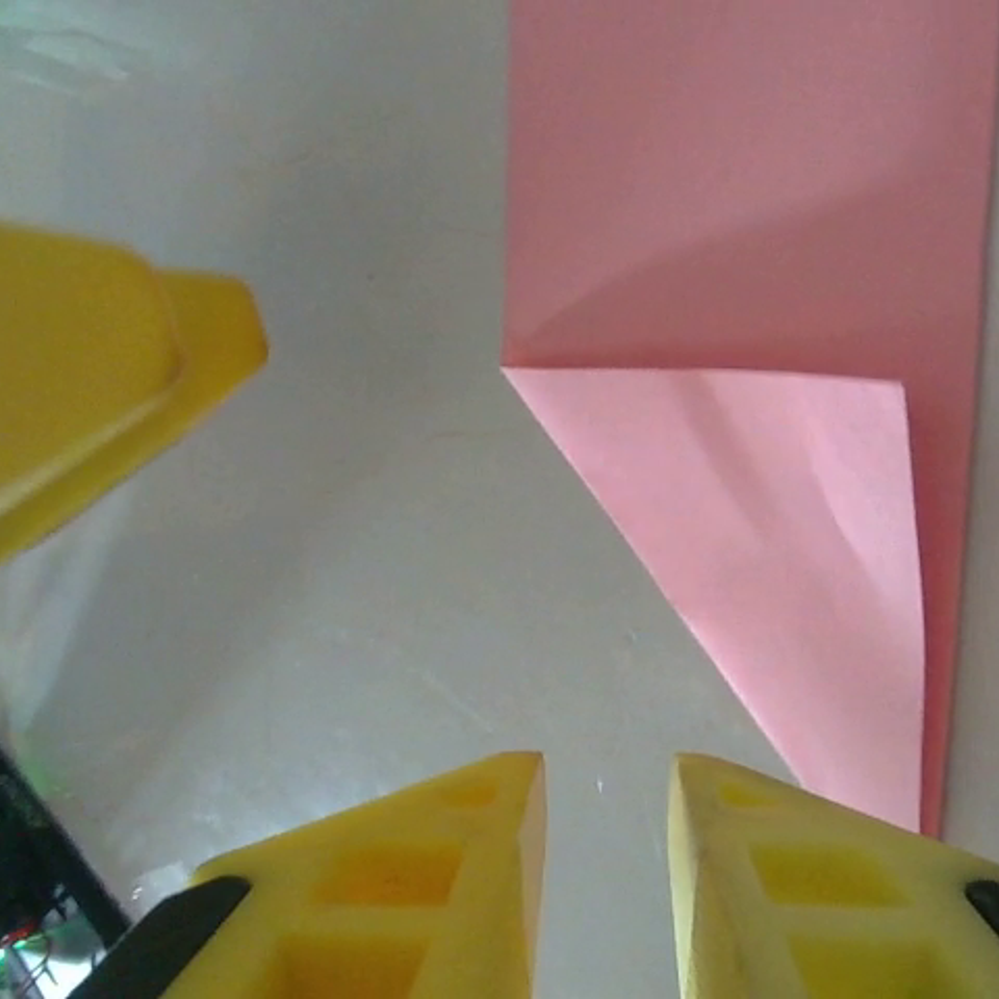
Question: The long narrow pink paper plane at <750, 192>: lateral and vertical shift needed to align the TCP in inches?
Answer: Right 1.0 inches; up 2.2 inches

Question: Is the long narrow pink paper plane at <750, 192> still farther away than 2 inches along the line the tool tip is pointing? Return a boolean.
Answer: True

